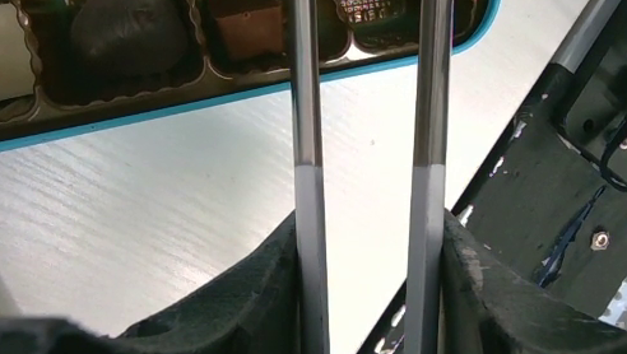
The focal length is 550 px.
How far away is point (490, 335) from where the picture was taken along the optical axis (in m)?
0.068

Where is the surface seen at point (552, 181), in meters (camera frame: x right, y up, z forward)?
(0.117, -0.002, 0.258)

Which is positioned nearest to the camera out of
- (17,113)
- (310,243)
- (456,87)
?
(310,243)

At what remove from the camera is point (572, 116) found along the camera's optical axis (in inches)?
9.57

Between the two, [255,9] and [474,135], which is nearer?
[255,9]

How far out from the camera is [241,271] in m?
0.102

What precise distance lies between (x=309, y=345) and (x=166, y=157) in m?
0.118

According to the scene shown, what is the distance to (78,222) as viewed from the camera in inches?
8.33

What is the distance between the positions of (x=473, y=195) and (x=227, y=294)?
0.183m

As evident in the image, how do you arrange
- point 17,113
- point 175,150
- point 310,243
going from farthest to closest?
1. point 175,150
2. point 17,113
3. point 310,243

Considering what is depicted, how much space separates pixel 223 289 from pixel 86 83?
9.4cm

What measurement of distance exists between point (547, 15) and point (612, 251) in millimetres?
133

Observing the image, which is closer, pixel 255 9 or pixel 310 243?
pixel 310 243

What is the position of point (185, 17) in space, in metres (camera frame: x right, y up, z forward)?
(-0.039, 0.050, 0.175)

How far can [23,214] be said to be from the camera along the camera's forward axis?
0.676 feet

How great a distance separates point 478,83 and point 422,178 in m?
0.145

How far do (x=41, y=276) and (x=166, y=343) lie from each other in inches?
6.63

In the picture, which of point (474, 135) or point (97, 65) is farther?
point (474, 135)

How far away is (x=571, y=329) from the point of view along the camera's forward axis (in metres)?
0.069

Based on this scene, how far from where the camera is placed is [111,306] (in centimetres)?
22.4

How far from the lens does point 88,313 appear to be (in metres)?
0.223

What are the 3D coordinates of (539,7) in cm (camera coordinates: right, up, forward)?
(10.1, 7.6, 23.2)

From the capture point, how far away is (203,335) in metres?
0.072
